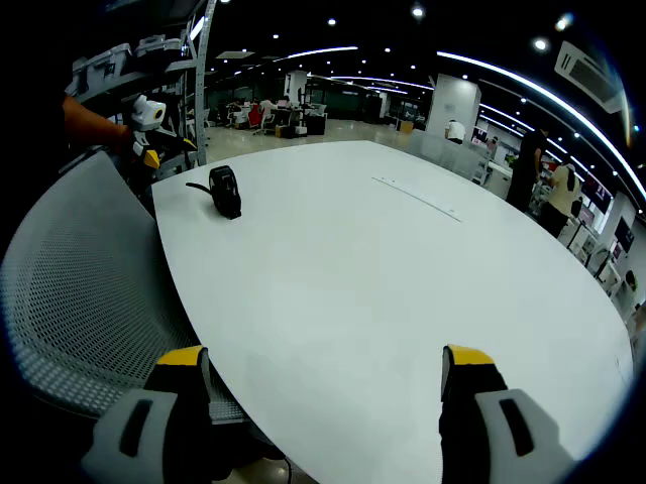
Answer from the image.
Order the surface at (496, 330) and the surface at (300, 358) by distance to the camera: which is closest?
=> the surface at (300, 358)
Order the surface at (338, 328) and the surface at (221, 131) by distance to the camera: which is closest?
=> the surface at (338, 328)
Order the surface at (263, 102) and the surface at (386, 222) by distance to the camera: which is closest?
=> the surface at (386, 222)
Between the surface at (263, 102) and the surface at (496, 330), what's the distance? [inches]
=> 217.6 in
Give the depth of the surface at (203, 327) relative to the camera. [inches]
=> 8.1 in
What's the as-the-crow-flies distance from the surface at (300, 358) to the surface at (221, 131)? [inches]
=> 243.7 in
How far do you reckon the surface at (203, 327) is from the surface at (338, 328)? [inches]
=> 6.2 in
